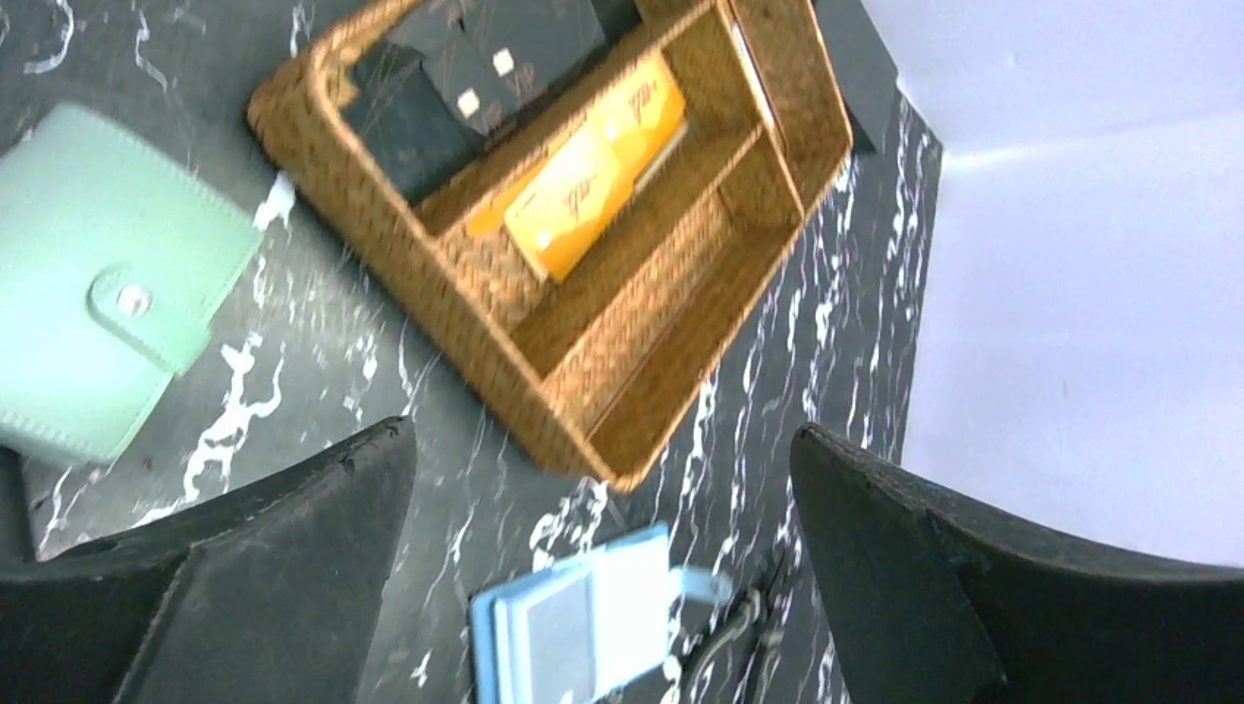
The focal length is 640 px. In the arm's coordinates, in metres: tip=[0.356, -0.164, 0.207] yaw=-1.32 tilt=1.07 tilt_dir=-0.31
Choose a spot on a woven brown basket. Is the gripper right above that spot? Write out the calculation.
Woven brown basket: pixel (542, 363)
Where the gripper would land: (308, 383)
Offset right in the image ≈ 0.095 m
Offset up in the image ≈ 0.009 m
Image right, in the arm's axes = (cos(yaw), sin(yaw)) = (cos(-1.32), sin(-1.32)) = (0.248, -0.969)
Image up, in the arm's axes = (-sin(yaw), cos(yaw)) = (0.969, 0.248)
Move = offset right * image right + offset up * image up = 0.095 * (0.248, -0.969) + 0.009 * (0.969, 0.248) = (0.032, -0.090) m
Target = tip + move = (0.356, -0.164) + (0.032, -0.090) = (0.388, -0.254) m
Distance to move = sqrt(0.032^2 + (-0.090)^2) = 0.096 m
Lined up (within 0.02 m)? 0.096 >= 0.02, so no
